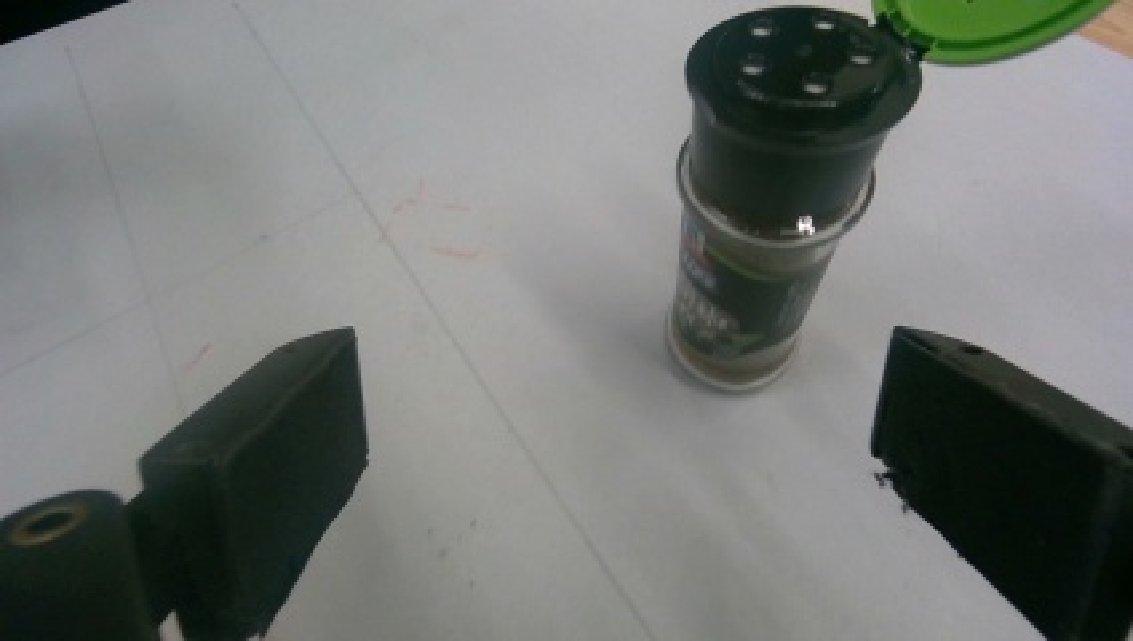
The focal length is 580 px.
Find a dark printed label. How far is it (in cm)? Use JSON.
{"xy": [741, 308], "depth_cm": 14.6}
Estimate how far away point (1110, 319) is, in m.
0.184
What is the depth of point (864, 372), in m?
0.183
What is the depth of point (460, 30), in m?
0.305
